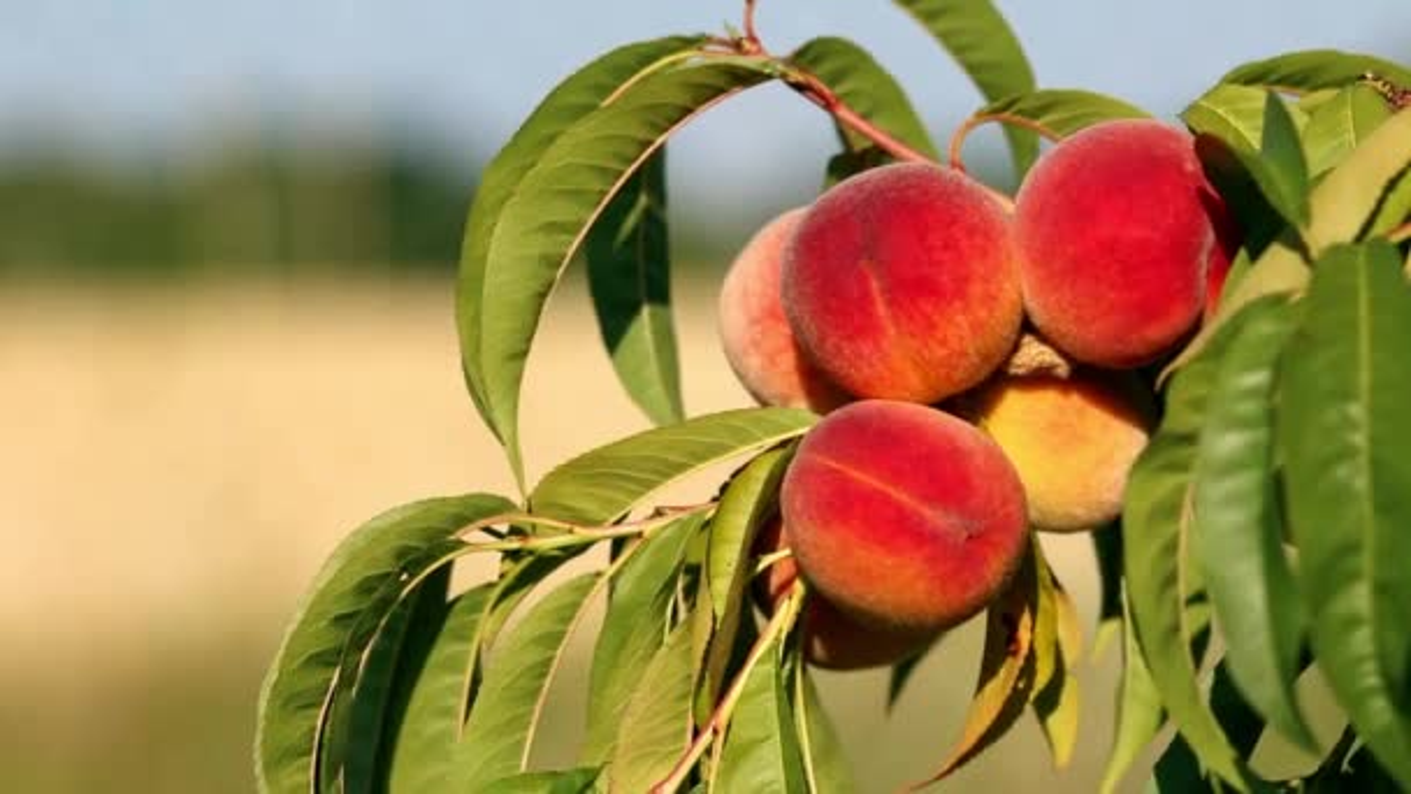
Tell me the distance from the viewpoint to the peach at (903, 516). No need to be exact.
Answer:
Approx. 99 cm.
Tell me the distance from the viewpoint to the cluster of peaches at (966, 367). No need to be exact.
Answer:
Approx. 99 cm.
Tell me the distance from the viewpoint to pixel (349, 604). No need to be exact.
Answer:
Approx. 104 cm.
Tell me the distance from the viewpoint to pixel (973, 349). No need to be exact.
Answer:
Approx. 99 cm.
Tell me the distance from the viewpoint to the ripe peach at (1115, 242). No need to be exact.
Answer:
Approx. 97 cm.
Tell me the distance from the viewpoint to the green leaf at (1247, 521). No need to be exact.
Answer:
Approx. 80 cm.
